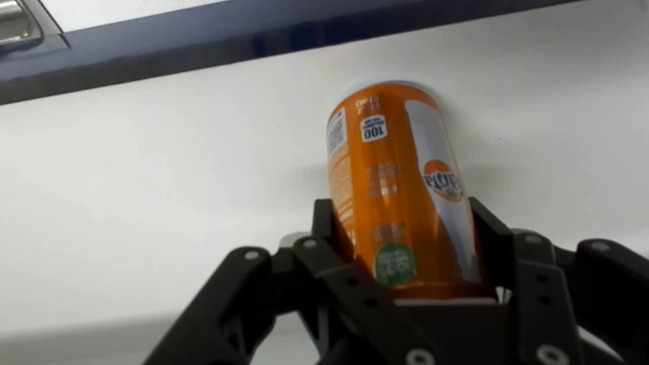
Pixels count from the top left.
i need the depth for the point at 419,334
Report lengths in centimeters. roughly 7.5 centimeters
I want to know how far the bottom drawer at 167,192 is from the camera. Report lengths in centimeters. roughly 21.8 centimeters
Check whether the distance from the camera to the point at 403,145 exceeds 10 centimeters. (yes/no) yes
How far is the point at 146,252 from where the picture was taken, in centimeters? roughly 26.1 centimeters
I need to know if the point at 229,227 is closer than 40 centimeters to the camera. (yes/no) yes
